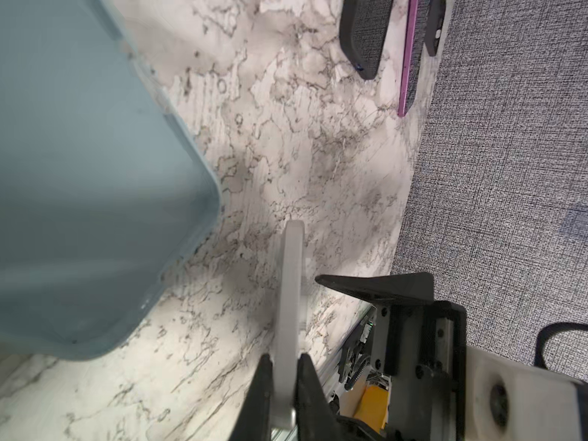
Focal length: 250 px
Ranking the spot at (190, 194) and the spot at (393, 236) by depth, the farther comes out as the spot at (393, 236).
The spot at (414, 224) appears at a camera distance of 72.5cm.
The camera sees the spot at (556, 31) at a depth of 56.7cm.
